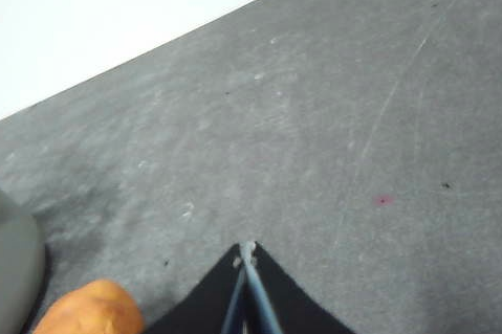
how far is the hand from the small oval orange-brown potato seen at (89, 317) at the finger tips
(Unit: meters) Around 0.128 m
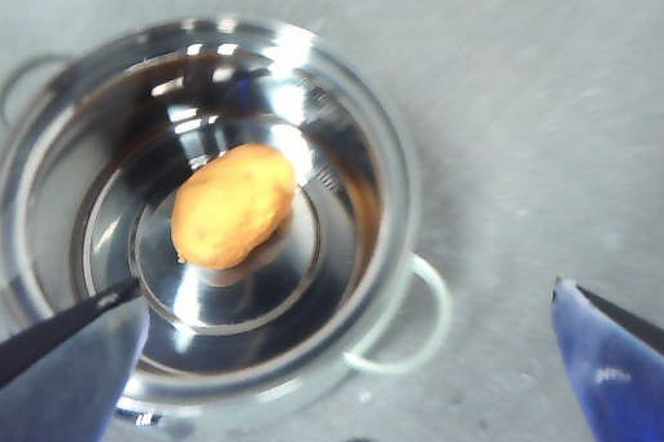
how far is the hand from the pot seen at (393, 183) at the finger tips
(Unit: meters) Around 0.217 m
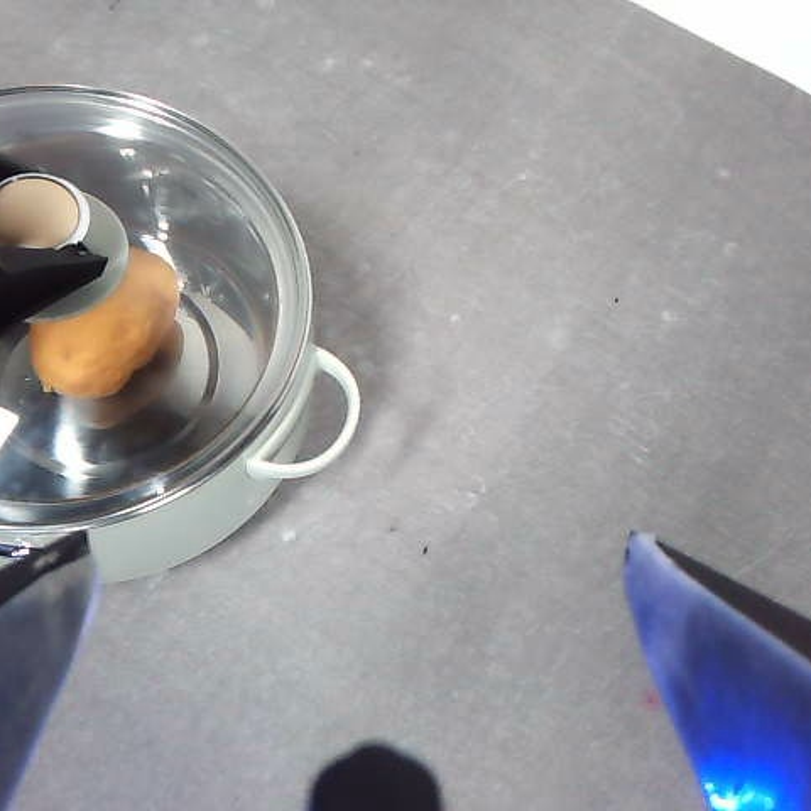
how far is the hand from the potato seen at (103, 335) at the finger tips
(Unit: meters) Around 0.307 m
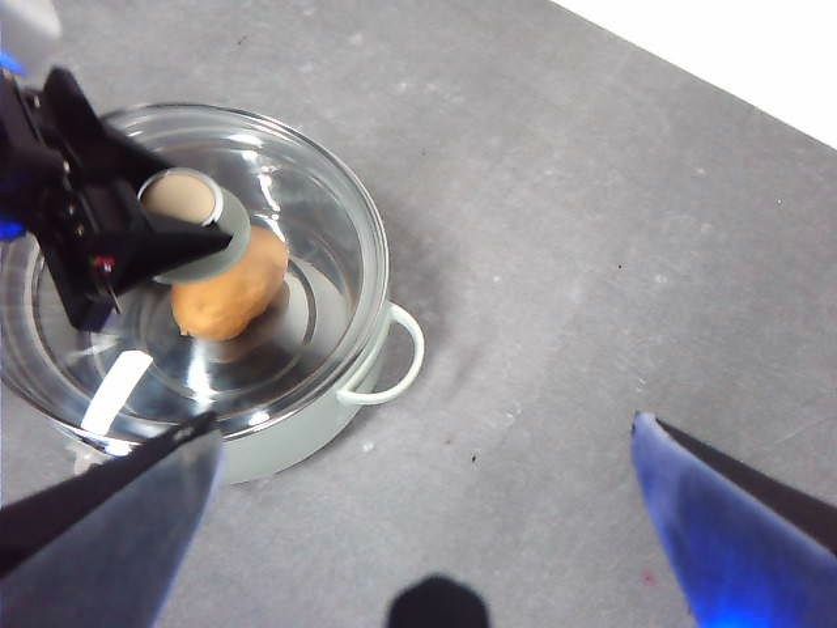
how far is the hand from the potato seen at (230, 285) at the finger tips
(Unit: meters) Around 0.308 m
